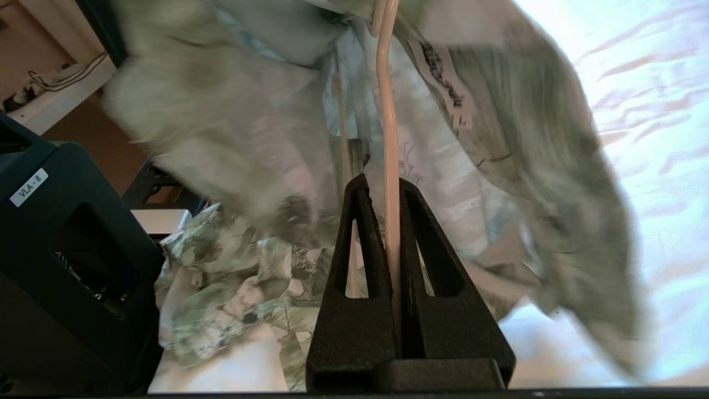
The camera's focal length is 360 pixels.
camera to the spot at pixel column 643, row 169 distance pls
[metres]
Maybe 0.355 metres.
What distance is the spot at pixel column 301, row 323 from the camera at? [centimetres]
Depth: 36.1 centimetres.
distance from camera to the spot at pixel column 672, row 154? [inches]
Close to 14.0 inches.
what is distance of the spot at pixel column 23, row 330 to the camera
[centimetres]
33.1 centimetres, roughly.
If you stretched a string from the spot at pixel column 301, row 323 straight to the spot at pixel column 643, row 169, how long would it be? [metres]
Approximately 0.382 metres.
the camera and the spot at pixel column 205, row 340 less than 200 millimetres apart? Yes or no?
No
